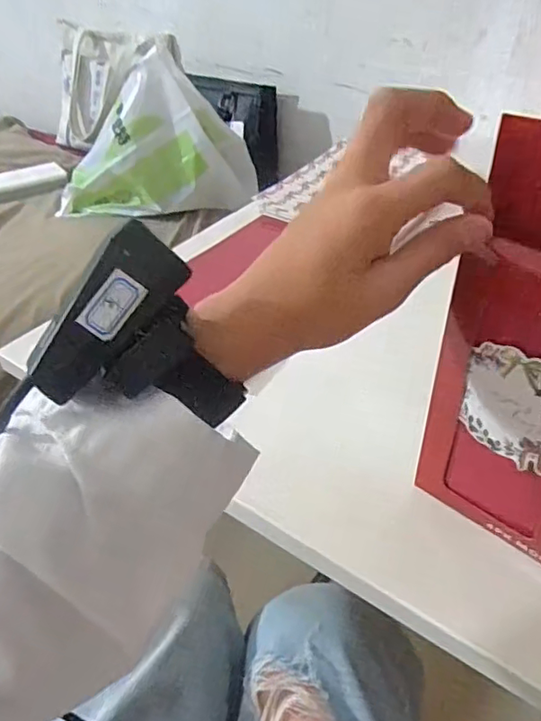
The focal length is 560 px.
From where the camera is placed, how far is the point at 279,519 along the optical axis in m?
0.356

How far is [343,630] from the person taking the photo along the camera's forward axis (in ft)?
1.246

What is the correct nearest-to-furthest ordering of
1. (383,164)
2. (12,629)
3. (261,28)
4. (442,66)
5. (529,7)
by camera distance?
(12,629)
(383,164)
(529,7)
(442,66)
(261,28)

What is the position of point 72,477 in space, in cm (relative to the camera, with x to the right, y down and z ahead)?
(-7.2, 4.3, 20.2)

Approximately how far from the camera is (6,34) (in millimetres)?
1442

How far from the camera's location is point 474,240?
23.4 cm

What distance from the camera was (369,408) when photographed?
37.6cm

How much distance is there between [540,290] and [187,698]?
32.2 centimetres

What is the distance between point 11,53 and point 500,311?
64.12 inches

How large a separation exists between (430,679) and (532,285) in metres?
0.692

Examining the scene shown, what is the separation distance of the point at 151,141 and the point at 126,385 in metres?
0.752

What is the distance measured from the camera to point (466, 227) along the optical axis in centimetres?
23.4

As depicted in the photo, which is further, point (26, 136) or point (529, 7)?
point (26, 136)

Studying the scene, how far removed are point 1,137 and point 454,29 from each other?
949mm

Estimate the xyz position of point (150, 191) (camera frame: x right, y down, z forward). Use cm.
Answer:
(-19.6, -27.6, 91.0)

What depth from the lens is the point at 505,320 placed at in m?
0.258

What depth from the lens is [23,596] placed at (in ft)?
0.625

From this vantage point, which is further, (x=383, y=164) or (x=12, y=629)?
(x=383, y=164)

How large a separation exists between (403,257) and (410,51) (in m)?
0.809

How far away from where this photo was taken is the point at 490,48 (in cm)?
80.5

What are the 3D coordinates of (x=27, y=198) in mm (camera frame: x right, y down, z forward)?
(-444, -296, 1019)

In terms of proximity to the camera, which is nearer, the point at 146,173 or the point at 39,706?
the point at 39,706

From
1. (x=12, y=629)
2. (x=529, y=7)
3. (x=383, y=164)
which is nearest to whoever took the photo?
(x=12, y=629)
